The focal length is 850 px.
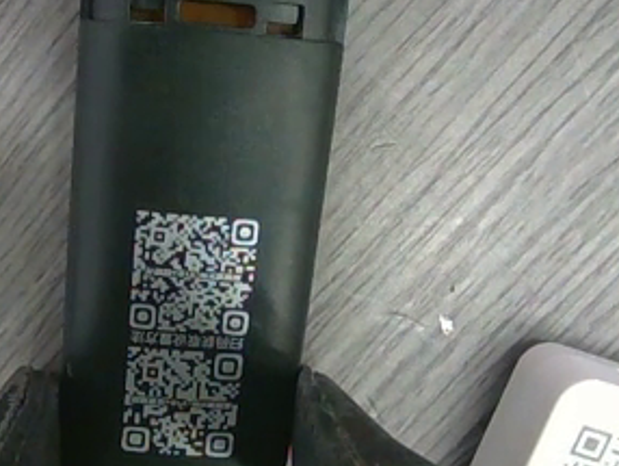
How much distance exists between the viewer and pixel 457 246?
14.9cm

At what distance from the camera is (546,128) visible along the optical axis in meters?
0.15

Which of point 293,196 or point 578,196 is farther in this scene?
point 578,196

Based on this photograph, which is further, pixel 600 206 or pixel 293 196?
pixel 600 206

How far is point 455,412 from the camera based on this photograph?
0.15m

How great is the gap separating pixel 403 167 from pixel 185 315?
1.75 inches

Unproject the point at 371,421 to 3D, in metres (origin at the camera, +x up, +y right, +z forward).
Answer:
(-0.026, 0.008, 0.118)

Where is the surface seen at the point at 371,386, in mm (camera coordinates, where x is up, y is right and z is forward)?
(-27, 11, 153)

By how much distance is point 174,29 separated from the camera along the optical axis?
0.12 m

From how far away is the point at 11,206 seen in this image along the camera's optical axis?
0.454 ft

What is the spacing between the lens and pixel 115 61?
121mm

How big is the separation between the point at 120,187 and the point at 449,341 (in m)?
0.07

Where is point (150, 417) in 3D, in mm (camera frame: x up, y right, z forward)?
(-29, -25, 131)

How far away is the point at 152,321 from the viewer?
0.422 feet

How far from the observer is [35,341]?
0.14 metres

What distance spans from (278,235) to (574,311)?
58 mm

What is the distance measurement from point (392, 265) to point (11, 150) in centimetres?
6.7

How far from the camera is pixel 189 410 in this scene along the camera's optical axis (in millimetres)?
132
